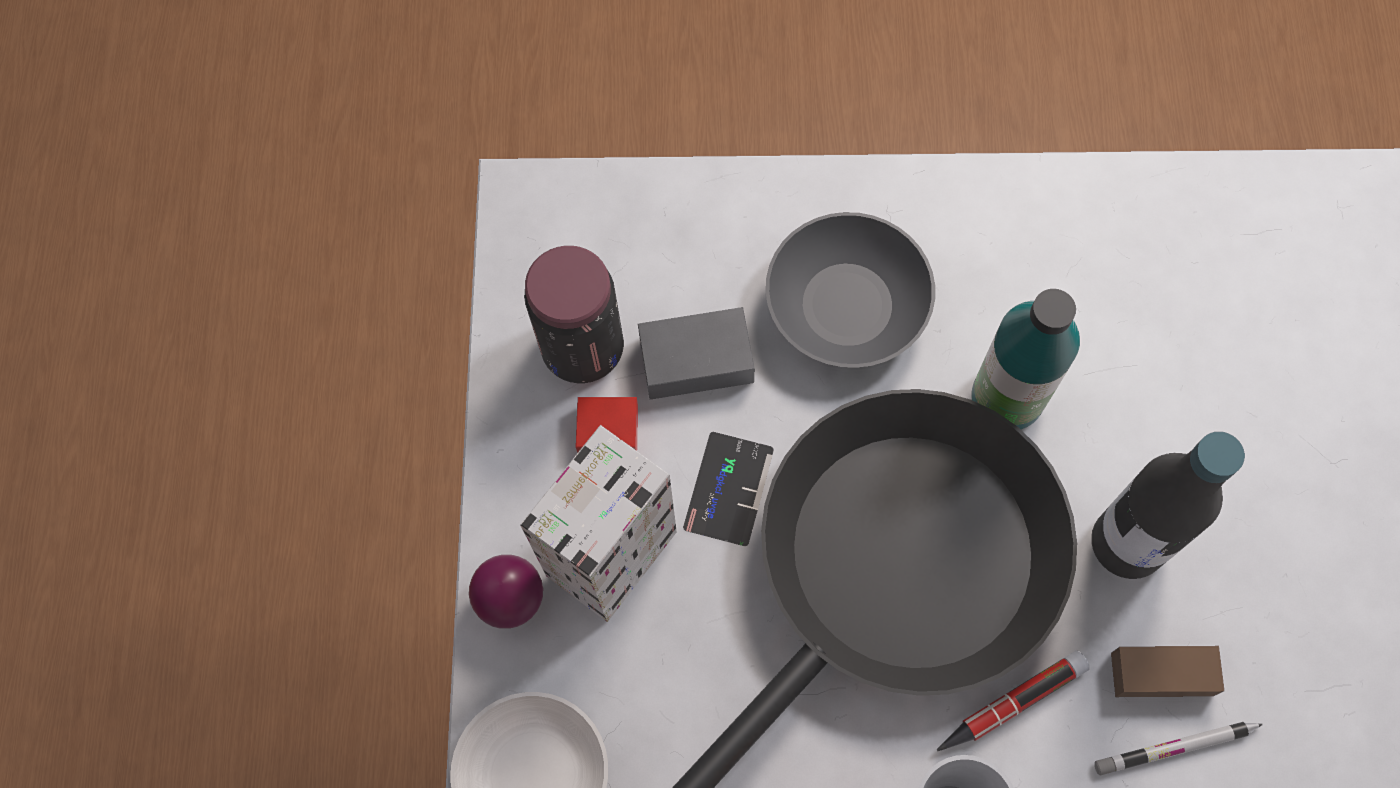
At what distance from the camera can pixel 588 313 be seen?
110.4 cm

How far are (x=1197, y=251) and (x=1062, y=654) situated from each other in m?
0.369

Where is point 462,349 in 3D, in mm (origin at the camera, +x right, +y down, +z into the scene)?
(-350, -66, 2181)

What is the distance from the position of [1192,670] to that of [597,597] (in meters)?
0.448

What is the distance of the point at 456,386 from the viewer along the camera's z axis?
7.092ft

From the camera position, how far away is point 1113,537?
1112 mm

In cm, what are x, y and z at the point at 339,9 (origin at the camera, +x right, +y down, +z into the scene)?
(-58.0, -61.9, 238.5)

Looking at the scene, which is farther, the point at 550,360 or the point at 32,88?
the point at 32,88

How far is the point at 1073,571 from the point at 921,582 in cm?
11.7

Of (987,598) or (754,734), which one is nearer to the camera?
(754,734)

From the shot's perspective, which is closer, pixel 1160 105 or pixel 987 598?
pixel 987 598

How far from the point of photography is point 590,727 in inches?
43.46

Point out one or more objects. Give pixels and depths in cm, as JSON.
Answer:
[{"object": "pan", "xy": [907, 554], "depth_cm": 116.6}]

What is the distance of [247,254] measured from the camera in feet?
7.348

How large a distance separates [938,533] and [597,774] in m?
0.324

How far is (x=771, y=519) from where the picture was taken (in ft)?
3.746

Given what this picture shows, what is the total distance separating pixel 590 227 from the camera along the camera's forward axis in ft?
4.174

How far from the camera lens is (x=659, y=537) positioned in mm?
1131
